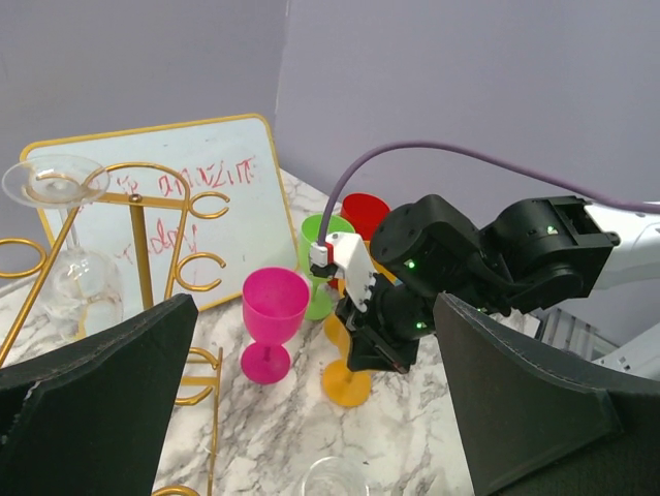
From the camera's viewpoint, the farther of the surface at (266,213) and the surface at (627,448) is the surface at (266,213).
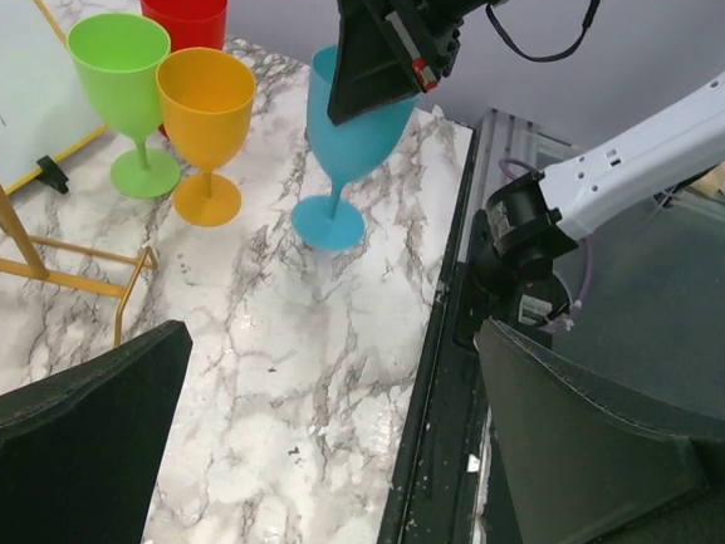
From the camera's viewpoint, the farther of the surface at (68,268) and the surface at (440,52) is the surface at (68,268).
